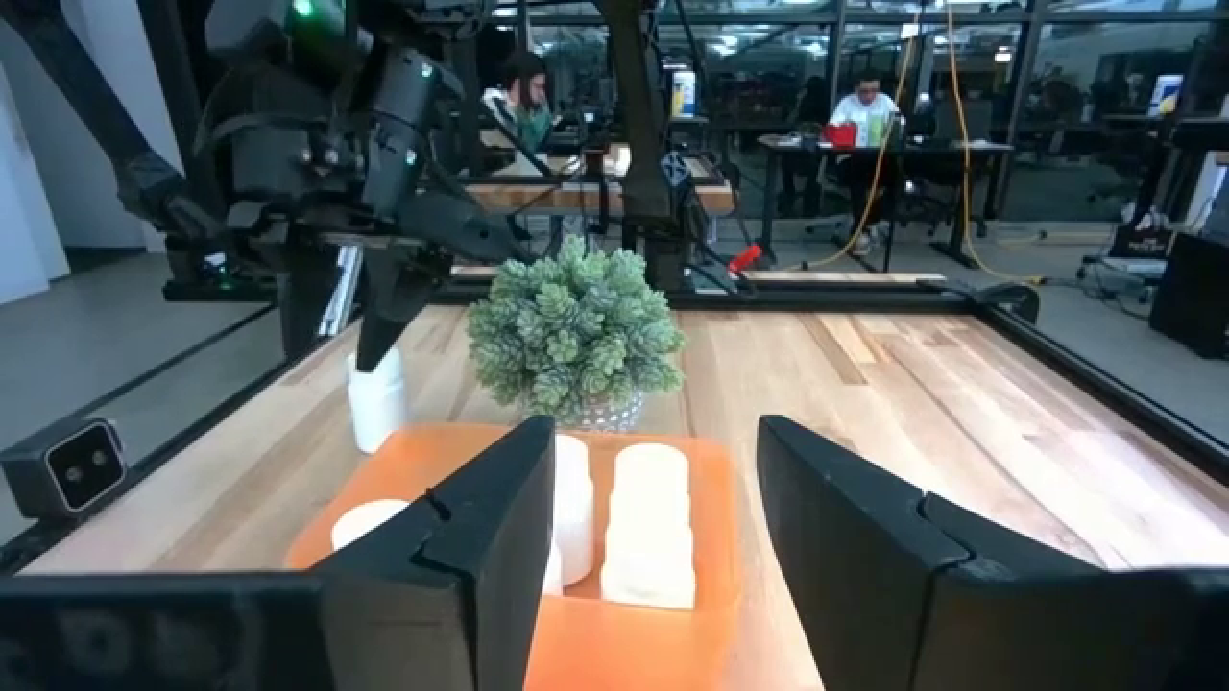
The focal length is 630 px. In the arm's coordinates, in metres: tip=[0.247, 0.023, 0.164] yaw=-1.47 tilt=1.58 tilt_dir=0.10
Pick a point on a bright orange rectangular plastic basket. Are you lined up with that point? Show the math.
Bright orange rectangular plastic basket: at (607, 643)
Going straight down, the gripper lands: below the picture
Error right in the picture ~ -0.017 m
Error up in the picture ~ 0.085 m
Picture right, in the arm's axes = (cos(yaw), sin(yaw)) = (cos(-1.47), sin(-1.47)) = (0.101, -0.995)
Picture up, in the arm's axes = (-sin(yaw), cos(yaw)) = (0.995, 0.101)
Move = error right * picture right + error up * picture up = -0.017 * (0.101, -0.995) + 0.085 * (0.995, 0.101) = (0.083, 0.026) m
Goal = tip + move = (0.247, 0.023) + (0.083, 0.026) = (0.330, 0.049) m
Distance to move = sqrt(0.083**2 + 0.026**2) = 0.087 m
Lined up (within 0.02 m)? 0.087 >= 0.02, so no
